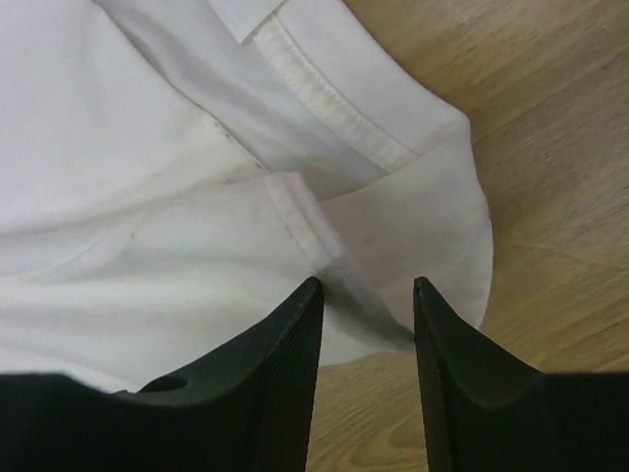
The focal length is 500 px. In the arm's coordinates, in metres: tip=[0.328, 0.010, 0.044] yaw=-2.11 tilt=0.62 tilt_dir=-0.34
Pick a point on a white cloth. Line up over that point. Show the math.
White cloth: at (147, 218)
Spot straight below the gripper: (379, 259)
Error right in the picture ≈ -0.080 m
Error up in the picture ≈ 0.015 m
Picture right, in the arm's axes = (cos(yaw), sin(yaw)) = (cos(-2.11), sin(-2.11)) = (-0.513, -0.858)
Picture up, in the arm's axes = (-sin(yaw), cos(yaw)) = (0.858, -0.513)
Move = error right × picture right + error up × picture up = -0.080 × (-0.513, -0.858) + 0.015 × (0.858, -0.513) = (0.054, 0.061) m
Target = tip + move = (0.328, 0.010) + (0.054, 0.061) = (0.382, 0.071) m
Length of the move = √(0.054² + 0.061²) = 0.081 m
Lined up to begin with (within 0.02 m)? 0.081 ≥ 0.02, so no
